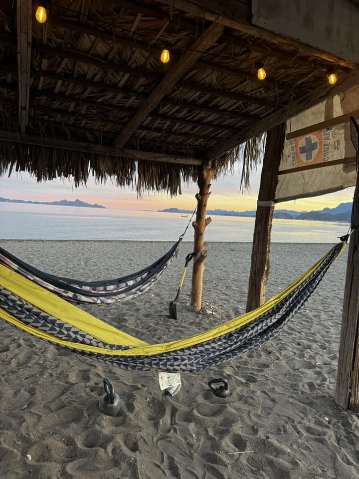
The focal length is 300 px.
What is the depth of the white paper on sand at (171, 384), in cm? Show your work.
Endpoints: (169, 372), (169, 395)
Real size: about 11.5 cm
Apparent size = 395 - 372 = 23 px
Depth = focal length * real size / apparent size = 300 * 11.5 / 23 = 150.0 cm
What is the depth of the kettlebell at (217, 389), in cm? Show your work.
Endpoints: (208, 385), (228, 385)
Real size: about 10.2 cm
Apparent size = 228 - 208 = 20 px
Depth = focal length * real size / apparent size = 300 * 10.2 / 20 = 153.0 cm
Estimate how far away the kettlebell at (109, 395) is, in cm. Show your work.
Endpoints: (109, 380), (103, 413)
Real size: about 14.9 cm
Apparent size = sqrt((109 - 103)^2 + (413 - 380)^2) = 34 px
Depth = focal length * real size / apparent size = 300 * 14.9 / 34 = 131.5 cm
